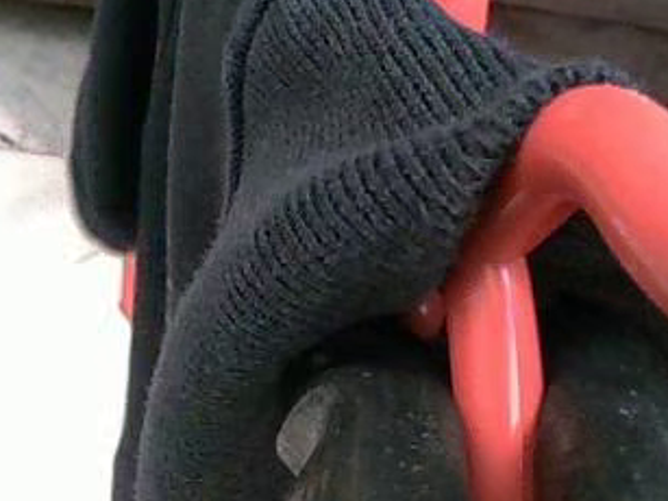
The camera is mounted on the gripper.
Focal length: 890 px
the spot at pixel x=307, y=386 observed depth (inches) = 3.4
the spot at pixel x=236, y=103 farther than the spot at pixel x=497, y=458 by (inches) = 1.4
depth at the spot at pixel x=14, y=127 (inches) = 43.2
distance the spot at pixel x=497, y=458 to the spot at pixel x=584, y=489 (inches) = 0.4
